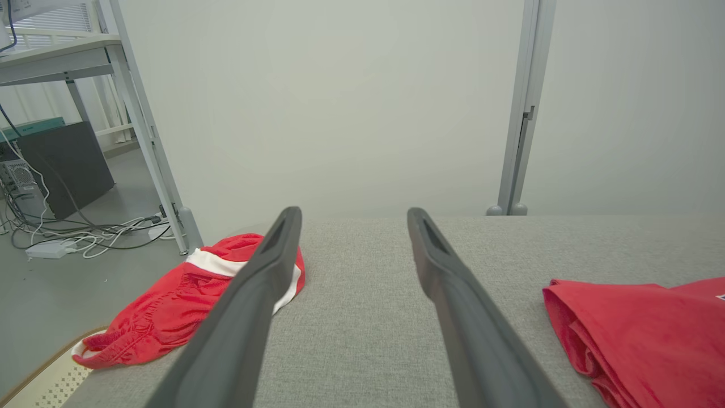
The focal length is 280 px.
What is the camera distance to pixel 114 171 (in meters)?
2.095

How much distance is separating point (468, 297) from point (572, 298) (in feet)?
0.820

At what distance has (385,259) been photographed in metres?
0.376

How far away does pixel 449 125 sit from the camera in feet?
2.182

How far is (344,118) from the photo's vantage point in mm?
690

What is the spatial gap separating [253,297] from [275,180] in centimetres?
76.3

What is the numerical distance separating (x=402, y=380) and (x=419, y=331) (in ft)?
0.165

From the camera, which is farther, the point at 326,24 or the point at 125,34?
the point at 125,34

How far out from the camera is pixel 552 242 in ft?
1.247

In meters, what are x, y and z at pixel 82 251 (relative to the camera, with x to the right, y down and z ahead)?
(-1.153, 0.197, 1.091)

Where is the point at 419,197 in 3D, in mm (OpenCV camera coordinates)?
(156, -19, 757)

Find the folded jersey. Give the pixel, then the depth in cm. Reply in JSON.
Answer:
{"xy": [640, 335], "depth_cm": 21.2}

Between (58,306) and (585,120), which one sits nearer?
(585,120)

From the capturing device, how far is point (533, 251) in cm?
36.3

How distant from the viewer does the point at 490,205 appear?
0.742 m

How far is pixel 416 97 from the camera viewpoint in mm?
646

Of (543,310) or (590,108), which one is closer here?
(543,310)

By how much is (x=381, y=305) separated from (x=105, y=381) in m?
0.285
